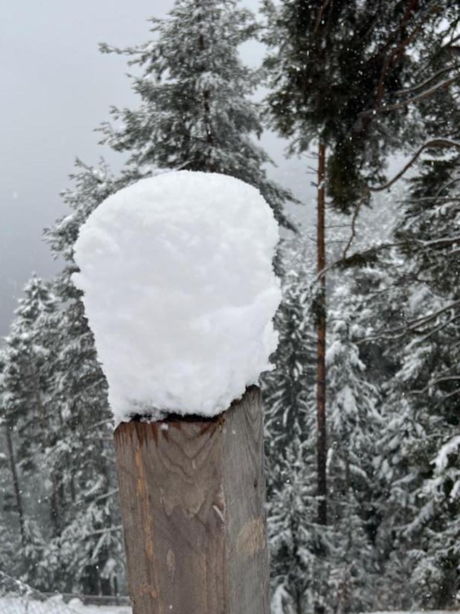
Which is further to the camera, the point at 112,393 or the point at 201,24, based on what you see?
the point at 201,24

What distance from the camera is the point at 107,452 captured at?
1898 cm

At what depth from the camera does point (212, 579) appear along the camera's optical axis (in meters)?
1.05

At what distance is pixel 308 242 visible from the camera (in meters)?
15.4

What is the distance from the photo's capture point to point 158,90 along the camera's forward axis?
45.5 ft

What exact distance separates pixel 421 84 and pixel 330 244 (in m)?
5.13

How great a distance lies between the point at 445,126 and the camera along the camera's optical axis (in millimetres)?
13225

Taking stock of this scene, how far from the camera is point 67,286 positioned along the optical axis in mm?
17781

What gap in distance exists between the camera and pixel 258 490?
1179 mm

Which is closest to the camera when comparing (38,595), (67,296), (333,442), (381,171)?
(38,595)

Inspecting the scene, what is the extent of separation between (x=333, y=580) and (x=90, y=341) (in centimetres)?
823

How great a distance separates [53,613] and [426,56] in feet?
32.4

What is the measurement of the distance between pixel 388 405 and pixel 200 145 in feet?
34.9

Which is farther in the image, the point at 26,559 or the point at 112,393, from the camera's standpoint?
the point at 26,559

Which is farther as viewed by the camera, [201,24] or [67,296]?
[67,296]

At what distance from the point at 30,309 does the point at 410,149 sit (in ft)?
57.9

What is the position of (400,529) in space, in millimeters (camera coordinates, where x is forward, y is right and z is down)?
(18589, 4882, 6349)

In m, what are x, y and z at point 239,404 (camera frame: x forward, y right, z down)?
(1.13, 0.02, 0.17)

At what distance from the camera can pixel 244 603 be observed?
3.59ft

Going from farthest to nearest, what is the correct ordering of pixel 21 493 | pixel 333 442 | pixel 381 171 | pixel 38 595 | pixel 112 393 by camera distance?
pixel 21 493 > pixel 333 442 > pixel 381 171 > pixel 38 595 > pixel 112 393

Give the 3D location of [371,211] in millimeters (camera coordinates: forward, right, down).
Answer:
(11637, 2393, -1587)

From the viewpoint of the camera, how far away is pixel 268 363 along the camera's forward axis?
4.23ft

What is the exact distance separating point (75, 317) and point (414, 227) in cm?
853
